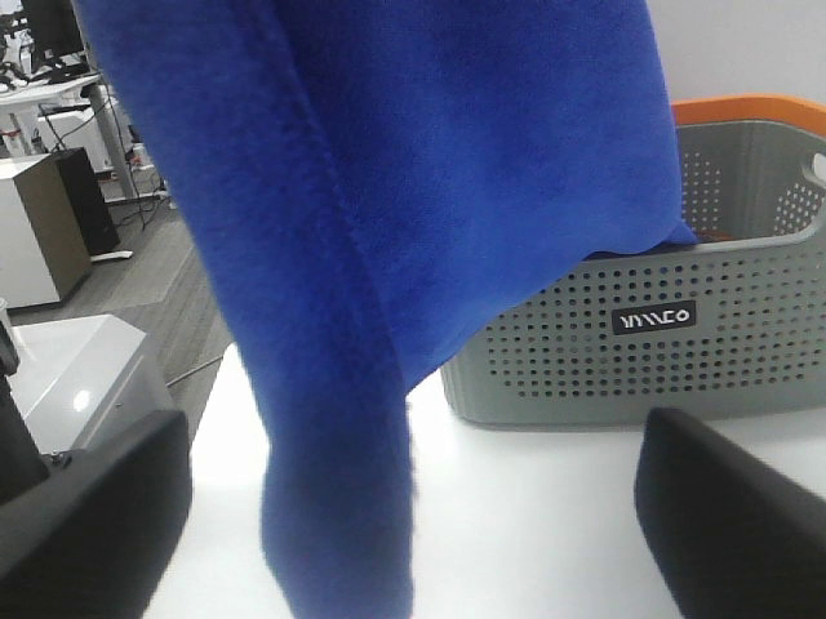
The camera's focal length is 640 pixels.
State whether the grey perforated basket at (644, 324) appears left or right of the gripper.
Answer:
Right.
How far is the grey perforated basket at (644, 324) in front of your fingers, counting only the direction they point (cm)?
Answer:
26.7 cm.
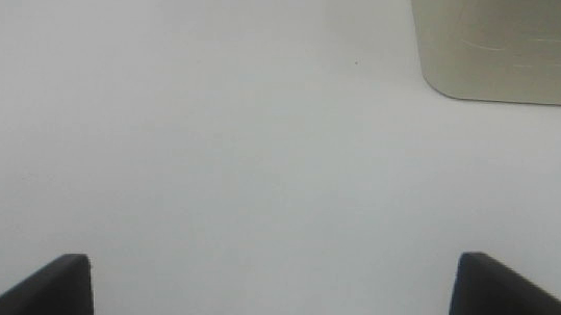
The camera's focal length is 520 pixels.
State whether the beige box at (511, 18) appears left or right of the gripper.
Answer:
Right.
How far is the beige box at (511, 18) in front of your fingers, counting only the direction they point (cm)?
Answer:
25.4 cm.
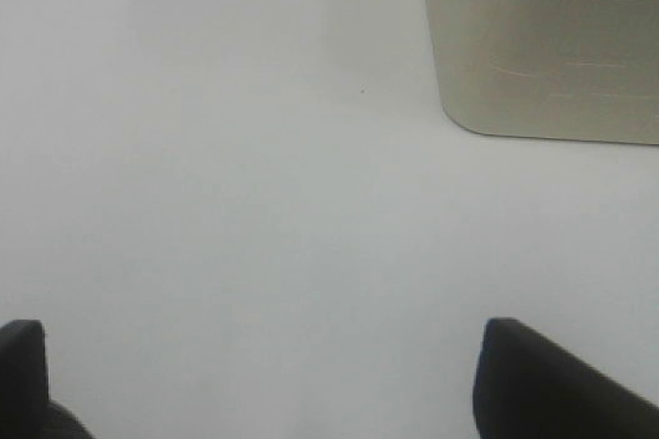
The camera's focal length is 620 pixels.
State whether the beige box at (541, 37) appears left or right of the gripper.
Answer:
Right.
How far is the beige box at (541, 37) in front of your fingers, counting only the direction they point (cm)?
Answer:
25.5 cm.
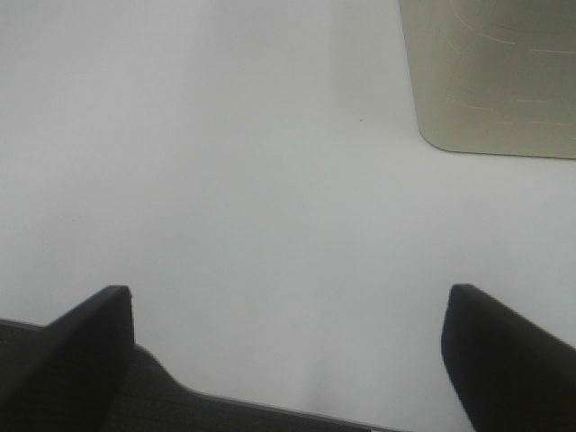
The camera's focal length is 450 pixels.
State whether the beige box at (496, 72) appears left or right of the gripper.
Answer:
Right.
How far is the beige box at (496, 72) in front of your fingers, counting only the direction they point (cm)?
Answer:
24.8 cm.
